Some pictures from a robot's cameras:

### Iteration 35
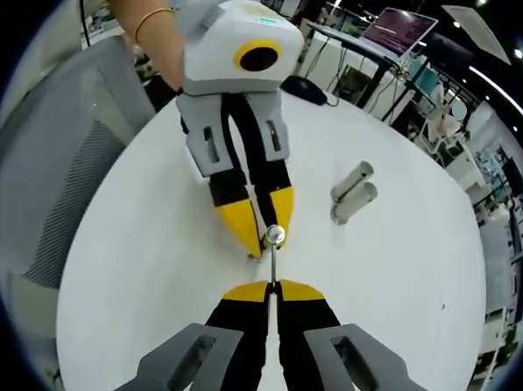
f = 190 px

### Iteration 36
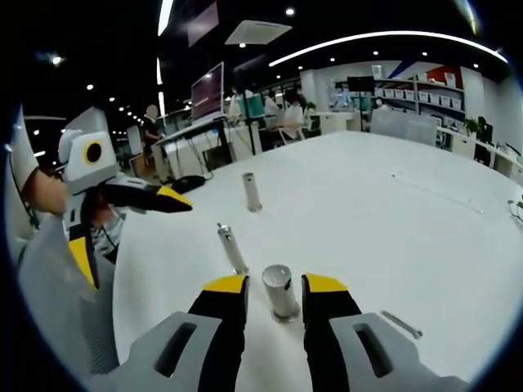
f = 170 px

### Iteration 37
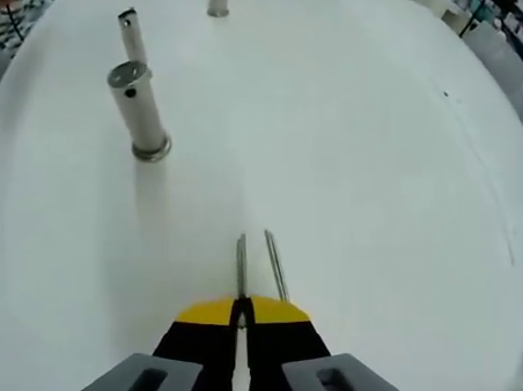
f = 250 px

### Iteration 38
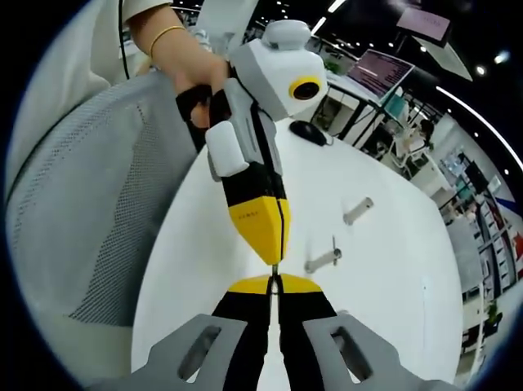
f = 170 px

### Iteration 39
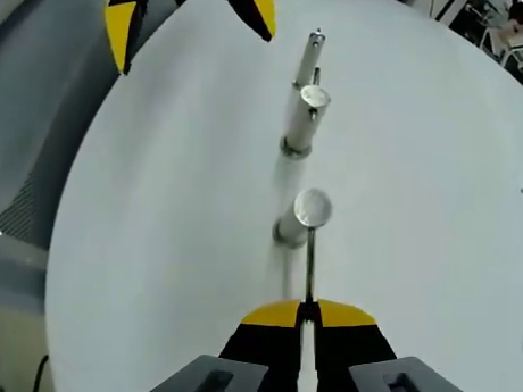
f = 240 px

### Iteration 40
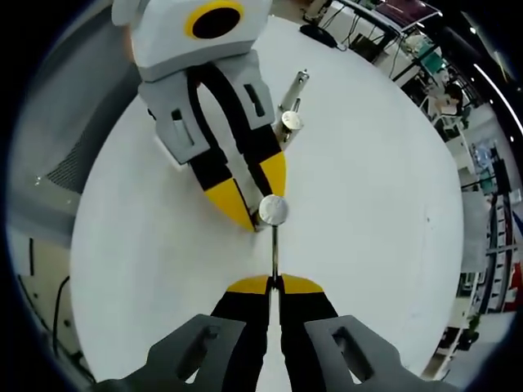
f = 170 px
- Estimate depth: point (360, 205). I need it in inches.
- 8.2 in
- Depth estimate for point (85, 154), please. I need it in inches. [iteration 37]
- 5.3 in
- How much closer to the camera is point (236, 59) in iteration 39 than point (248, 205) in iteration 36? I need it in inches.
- 2.9 in
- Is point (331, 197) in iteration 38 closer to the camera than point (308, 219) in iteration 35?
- no
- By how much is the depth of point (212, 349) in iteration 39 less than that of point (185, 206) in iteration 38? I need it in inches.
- 2.9 in
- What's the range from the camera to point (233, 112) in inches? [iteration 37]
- 6.6 in
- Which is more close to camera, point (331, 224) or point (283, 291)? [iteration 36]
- point (283, 291)
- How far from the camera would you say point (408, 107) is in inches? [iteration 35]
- 57.8 in
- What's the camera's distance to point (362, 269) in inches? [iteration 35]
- 7.3 in
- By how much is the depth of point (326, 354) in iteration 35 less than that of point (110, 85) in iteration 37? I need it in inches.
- 1.8 in
